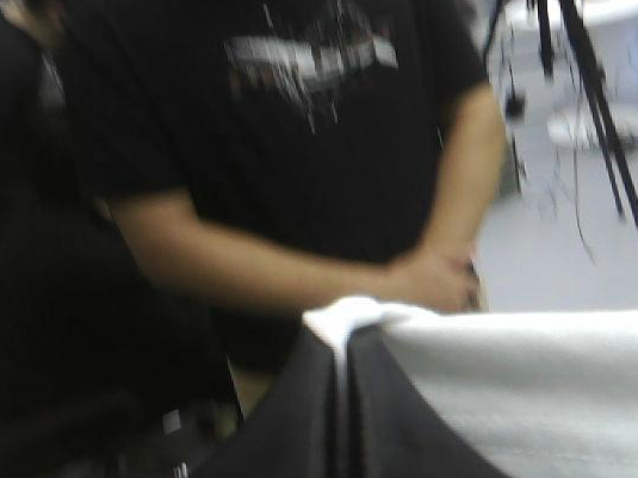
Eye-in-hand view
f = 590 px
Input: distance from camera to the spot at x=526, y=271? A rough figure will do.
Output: approximately 205 cm
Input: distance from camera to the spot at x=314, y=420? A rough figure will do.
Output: approximately 8 cm
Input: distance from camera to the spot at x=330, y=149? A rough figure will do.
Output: approximately 64 cm
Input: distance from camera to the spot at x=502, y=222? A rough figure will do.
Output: approximately 236 cm
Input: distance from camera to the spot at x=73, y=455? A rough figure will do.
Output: approximately 140 cm
